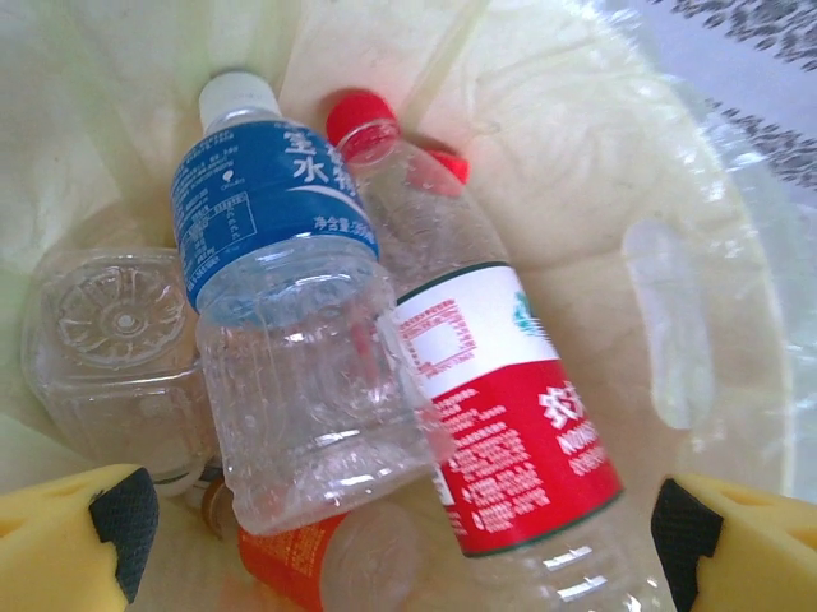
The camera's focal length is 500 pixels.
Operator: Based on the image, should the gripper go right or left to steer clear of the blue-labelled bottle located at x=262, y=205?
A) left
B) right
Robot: B
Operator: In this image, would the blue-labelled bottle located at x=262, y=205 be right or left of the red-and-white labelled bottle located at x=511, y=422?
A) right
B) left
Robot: B
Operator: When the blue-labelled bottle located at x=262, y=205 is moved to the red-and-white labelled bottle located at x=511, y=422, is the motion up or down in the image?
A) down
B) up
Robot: A
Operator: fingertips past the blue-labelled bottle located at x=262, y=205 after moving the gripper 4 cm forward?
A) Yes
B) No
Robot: B
